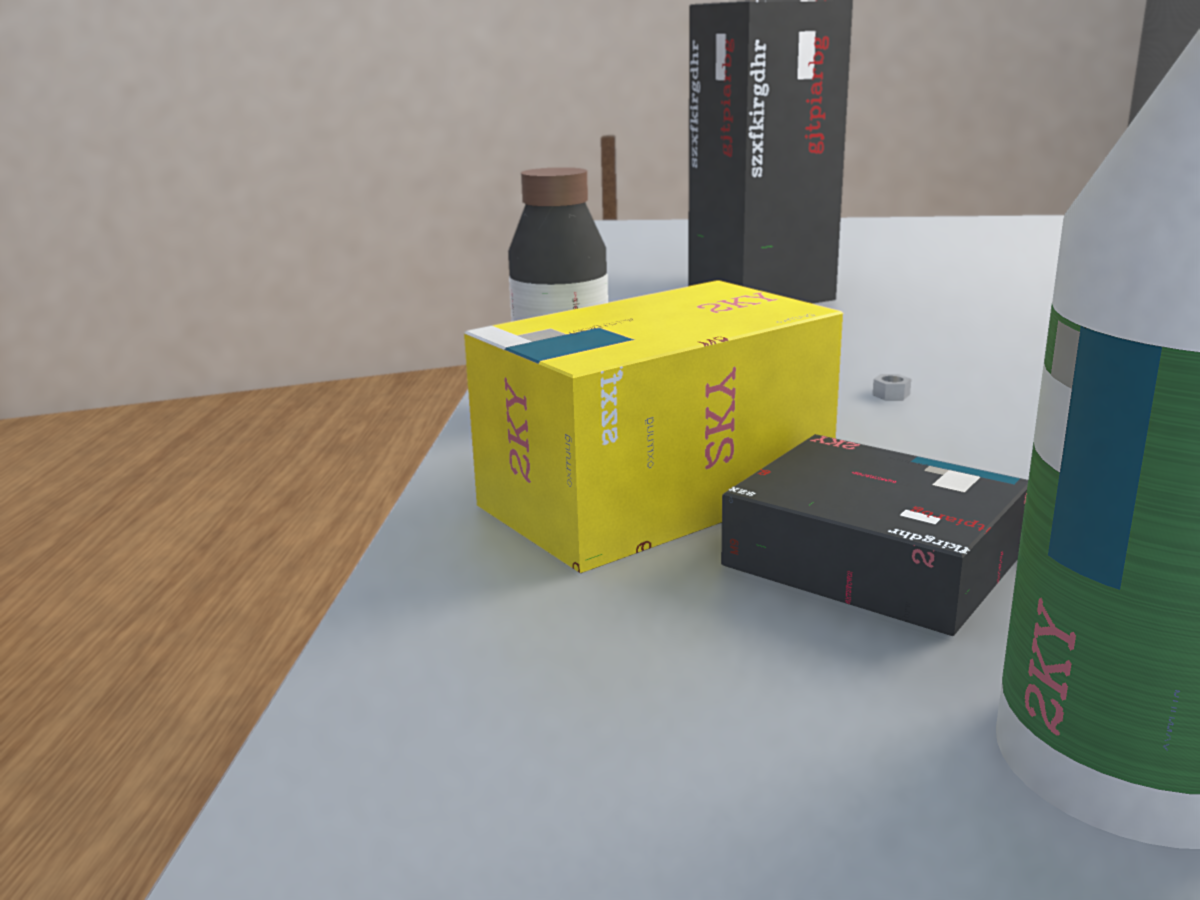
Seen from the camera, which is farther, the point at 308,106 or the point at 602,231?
the point at 308,106

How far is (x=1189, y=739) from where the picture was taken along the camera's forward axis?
0.23 meters

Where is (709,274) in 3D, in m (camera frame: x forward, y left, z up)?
(0.720, -0.074, 0.118)

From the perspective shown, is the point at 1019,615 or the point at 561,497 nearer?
the point at 1019,615

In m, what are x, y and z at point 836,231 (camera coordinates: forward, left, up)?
(0.698, -0.154, 0.142)

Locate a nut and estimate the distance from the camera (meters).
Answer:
[891,386], 0.524 meters

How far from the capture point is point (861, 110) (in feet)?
11.21

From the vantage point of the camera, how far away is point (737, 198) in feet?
2.20

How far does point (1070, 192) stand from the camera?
377.6cm

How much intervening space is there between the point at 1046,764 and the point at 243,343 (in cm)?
304.7

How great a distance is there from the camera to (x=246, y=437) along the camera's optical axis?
274.5 centimetres

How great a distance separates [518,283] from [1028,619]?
0.29 metres

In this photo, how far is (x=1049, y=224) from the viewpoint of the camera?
0.95 meters

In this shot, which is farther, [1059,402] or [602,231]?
[602,231]

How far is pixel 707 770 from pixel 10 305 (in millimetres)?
3054

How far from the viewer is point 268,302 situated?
9.982 feet

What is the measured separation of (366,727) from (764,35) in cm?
49.5

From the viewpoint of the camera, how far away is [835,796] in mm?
259
